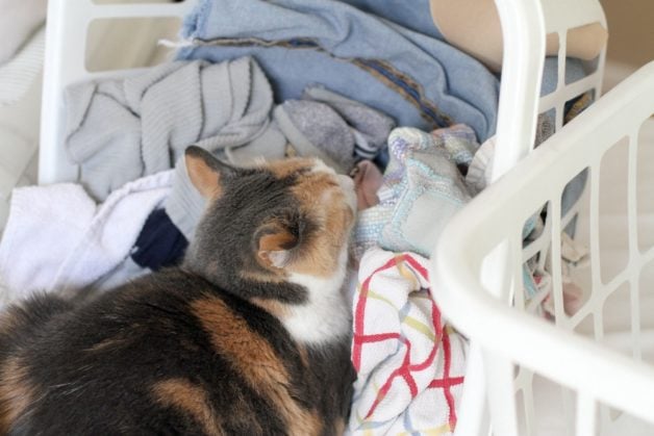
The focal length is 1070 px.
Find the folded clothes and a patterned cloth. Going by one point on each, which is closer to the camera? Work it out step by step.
Folded clothes: pixel (166, 120), depth ≈ 99.0 cm
Patterned cloth: pixel (418, 189), depth ≈ 85.1 cm
Compare the depths: 85.1 < 99.0
Closer: patterned cloth
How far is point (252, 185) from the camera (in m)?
0.89
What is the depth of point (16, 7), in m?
1.02
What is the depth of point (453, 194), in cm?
84.6
